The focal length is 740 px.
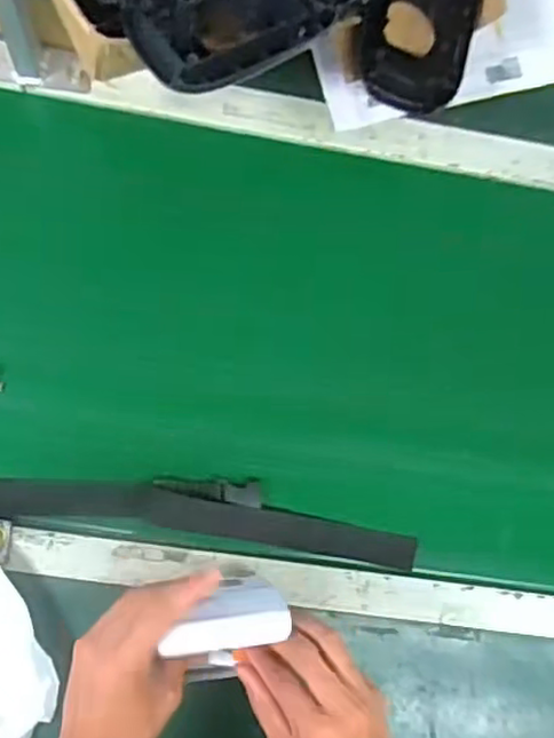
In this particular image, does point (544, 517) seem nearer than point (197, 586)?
No

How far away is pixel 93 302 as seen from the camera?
2.743ft

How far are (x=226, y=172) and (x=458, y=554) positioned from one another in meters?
0.654

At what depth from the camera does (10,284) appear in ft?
2.581

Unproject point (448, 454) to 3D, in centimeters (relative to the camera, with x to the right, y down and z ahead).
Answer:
(24.9, 13.1, 109.4)

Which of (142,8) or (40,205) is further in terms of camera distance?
(40,205)

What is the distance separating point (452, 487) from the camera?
109.3cm

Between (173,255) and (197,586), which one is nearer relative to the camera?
(197,586)

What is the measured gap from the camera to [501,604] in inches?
27.00

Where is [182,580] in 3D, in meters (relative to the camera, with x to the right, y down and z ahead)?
(-0.064, 0.145, 0.485)

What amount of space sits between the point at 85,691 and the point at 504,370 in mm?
805

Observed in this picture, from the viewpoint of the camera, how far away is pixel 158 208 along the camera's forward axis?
862 millimetres

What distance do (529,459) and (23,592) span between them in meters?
0.763

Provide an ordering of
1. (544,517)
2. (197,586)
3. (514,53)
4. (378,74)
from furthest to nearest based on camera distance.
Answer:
(544,517), (514,53), (378,74), (197,586)

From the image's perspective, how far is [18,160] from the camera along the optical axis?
78.8 centimetres

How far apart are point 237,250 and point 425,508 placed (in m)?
0.494

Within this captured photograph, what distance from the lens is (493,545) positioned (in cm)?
111.0

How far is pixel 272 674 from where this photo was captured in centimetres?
50.3

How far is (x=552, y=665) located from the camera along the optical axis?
68.3cm

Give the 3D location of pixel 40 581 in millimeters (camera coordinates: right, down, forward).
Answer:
(-203, 184, 606)

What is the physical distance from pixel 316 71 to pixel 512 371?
0.538m

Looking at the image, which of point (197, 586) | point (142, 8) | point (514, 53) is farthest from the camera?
point (514, 53)

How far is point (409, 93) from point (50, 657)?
1.933 feet
